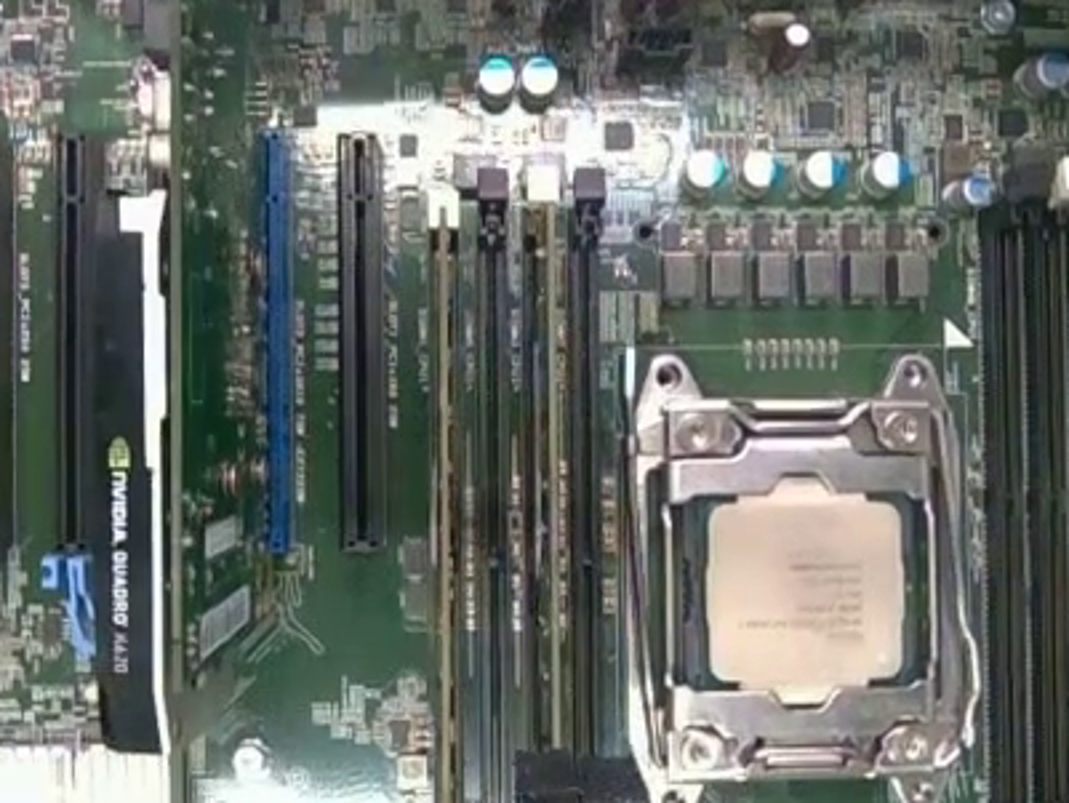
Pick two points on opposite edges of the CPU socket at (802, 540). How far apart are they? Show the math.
Real span ≈ 8.2 cm
Edge pixels: (802, 401), (802, 777)
Span in pixels = 777 - 401 = 376 px
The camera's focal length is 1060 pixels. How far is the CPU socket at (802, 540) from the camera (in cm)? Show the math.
Depth = focal length · real span / span in pixels = 1060 · 8.2 / 376 = 23.1 cm
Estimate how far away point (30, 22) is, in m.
0.233
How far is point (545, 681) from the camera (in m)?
0.232
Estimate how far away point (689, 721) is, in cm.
22.9
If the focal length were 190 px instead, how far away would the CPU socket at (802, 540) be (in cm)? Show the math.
Depth = focal length · real span / span in pixels = 190 · 8.2 / 376 = 4.1 cm
